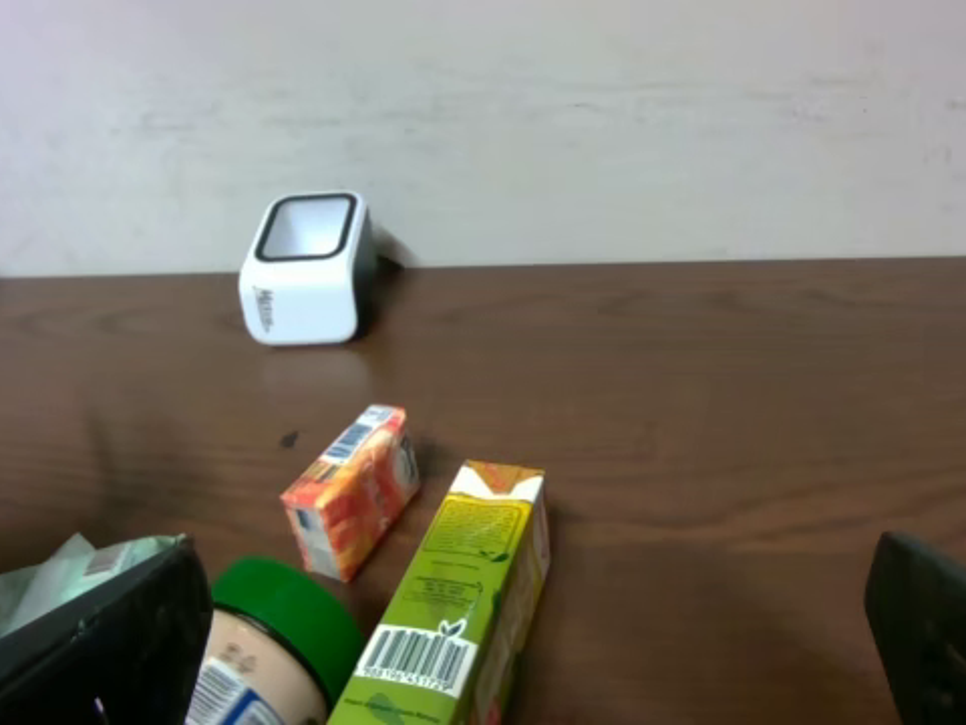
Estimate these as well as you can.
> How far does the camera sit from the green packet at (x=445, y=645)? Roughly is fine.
approx. 21 cm
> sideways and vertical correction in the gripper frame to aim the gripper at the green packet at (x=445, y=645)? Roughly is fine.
left: 3 cm, then down: 10 cm
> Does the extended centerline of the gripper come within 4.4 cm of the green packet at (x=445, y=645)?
no
